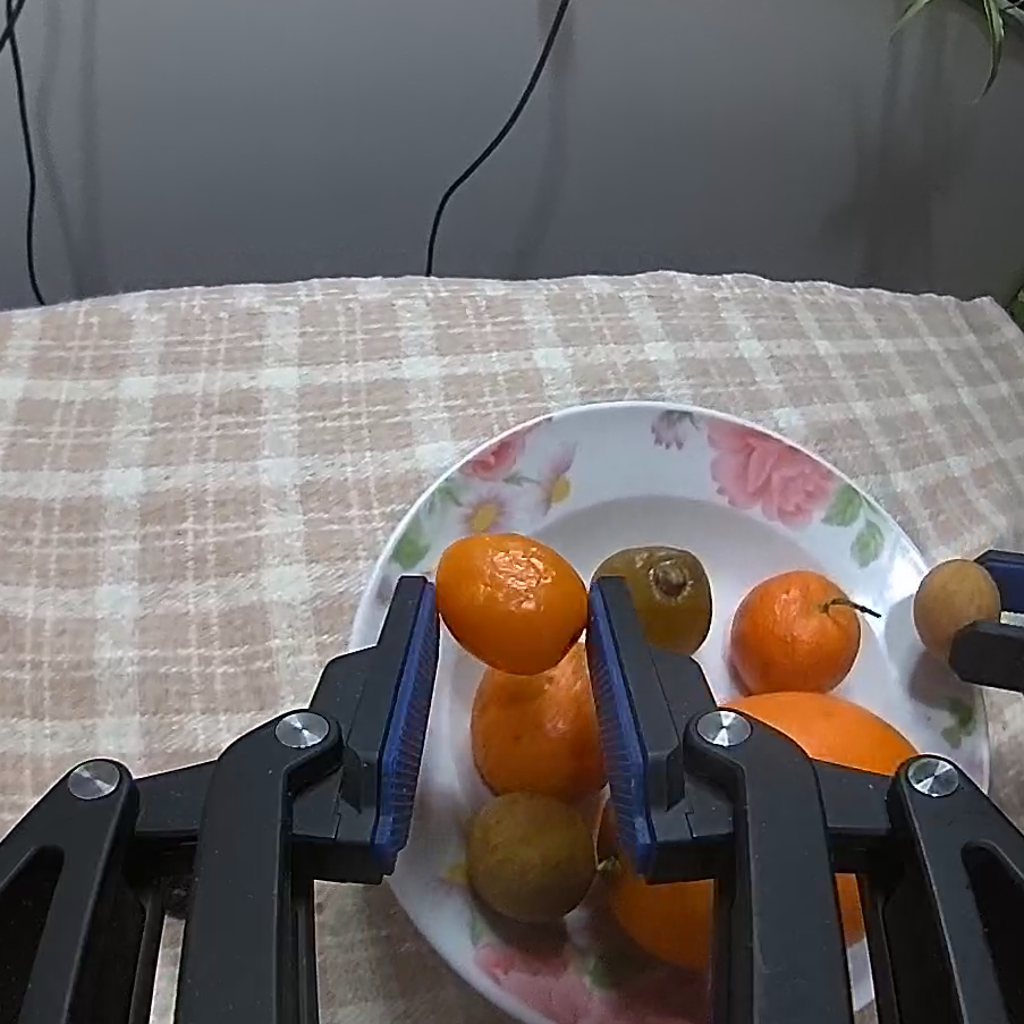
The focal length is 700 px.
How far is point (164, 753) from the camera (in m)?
0.14
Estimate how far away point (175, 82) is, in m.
0.31
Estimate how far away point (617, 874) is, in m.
0.11
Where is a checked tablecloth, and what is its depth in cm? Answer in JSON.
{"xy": [16, 482], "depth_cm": 17.2}
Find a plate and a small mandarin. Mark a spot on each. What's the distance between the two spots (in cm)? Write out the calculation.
Plate: pixel (752, 446), depth ≈ 20.8 cm
Small mandarin: pixel (510, 602), depth ≈ 11.2 cm
Difference in the image plane ≈ 7.8 cm
Depth difference = 20.8 - 11.2 = 9.6 cm
Straight-line distance = √(difference in the image plane² + depth difference²) = √(7.8² + 9.6²) = 12.4 cm
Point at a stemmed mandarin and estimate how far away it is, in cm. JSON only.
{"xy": [792, 629], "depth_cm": 16.5}
